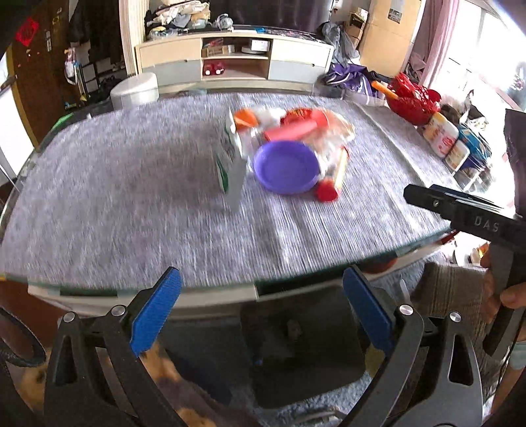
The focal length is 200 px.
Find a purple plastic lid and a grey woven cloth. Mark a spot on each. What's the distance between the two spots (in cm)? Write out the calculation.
Purple plastic lid: at (285, 166), depth ≈ 24.8 cm
Grey woven cloth: at (121, 199), depth ≈ 20.3 cm
Offset in the image plane ≈ 20.5 cm
Depth offset = 24.8 - 20.3 = 4.5 cm
Distance = sqrt(offset in the image plane^2 + depth offset^2) = sqrt(20.5^2 + 4.5^2) = 21.0 cm
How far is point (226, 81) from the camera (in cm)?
126.9
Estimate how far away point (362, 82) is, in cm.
126.6
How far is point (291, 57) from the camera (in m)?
1.167
